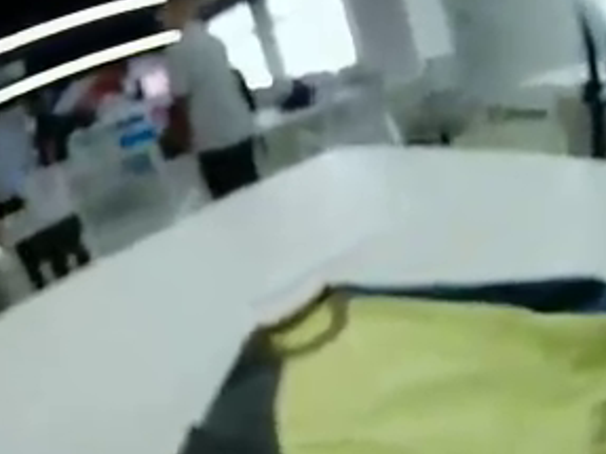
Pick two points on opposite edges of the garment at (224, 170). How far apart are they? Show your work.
Real span ≈ 27.1 cm
Edge pixels: (202, 177), (253, 163)
Apparent span = √((253 - 202)² + (177 - 163)²) = 53 px
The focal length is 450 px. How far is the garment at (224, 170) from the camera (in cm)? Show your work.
Depth = focal length · real span / apparent span = 450 · 27.1 / 53 = 230.1 cm
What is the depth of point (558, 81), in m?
1.99
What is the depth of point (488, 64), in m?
4.27
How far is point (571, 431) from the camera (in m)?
0.28
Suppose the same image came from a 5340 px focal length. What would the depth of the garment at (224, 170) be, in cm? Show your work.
Depth = focal length · real span / apparent span = 5340 · 27.1 / 53 = 2730.5 cm
